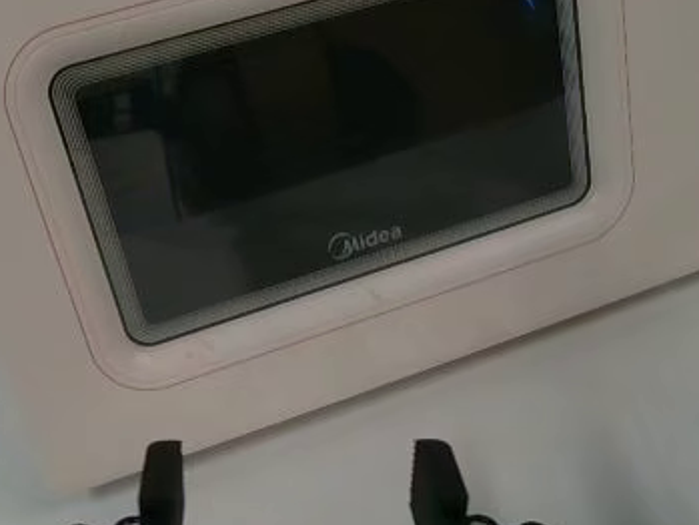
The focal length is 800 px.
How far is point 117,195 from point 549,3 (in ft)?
0.66

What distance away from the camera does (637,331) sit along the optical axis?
1.332 ft

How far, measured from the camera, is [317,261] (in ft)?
1.15

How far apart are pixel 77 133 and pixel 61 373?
10.1 centimetres

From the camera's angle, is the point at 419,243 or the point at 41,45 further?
the point at 419,243

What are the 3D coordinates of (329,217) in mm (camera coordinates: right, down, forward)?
(-9, -20, 346)

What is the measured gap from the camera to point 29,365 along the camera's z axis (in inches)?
12.24

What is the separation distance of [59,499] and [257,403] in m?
0.11

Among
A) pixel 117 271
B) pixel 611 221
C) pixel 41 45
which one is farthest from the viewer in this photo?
pixel 611 221

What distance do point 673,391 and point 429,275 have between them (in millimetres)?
115

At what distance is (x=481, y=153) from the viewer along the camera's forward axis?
0.36m

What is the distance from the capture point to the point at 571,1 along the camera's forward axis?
1.136ft

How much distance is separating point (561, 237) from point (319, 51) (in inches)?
6.00

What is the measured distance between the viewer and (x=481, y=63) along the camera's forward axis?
34.4 centimetres

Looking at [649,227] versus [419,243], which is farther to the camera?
[649,227]

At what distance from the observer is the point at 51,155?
28.4cm

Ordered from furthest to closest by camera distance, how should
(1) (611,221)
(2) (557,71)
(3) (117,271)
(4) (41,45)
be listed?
(1) (611,221) > (2) (557,71) > (3) (117,271) > (4) (41,45)

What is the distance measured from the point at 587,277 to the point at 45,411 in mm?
259

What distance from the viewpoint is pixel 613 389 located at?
0.37 m

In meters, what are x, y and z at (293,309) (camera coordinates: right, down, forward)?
(-0.025, 0.020, 0.352)

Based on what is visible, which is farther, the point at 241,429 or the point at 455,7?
the point at 241,429

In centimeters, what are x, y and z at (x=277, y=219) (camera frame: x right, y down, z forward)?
(-3.1, -1.8, 33.6)

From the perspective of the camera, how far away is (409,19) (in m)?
0.32
